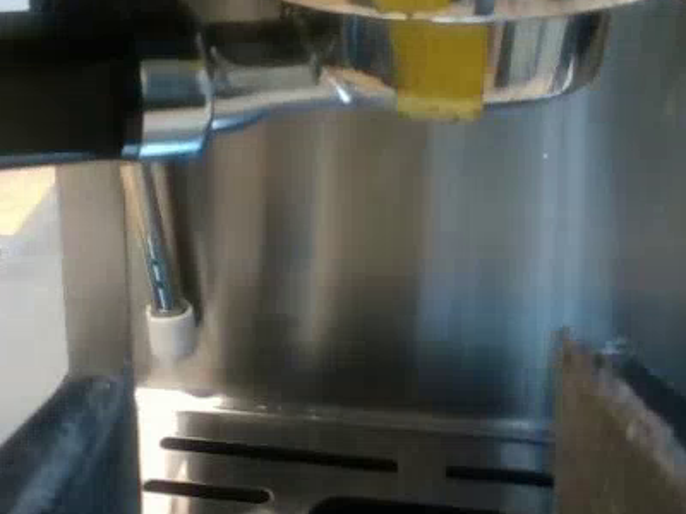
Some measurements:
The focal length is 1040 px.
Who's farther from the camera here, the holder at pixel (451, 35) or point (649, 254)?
point (649, 254)
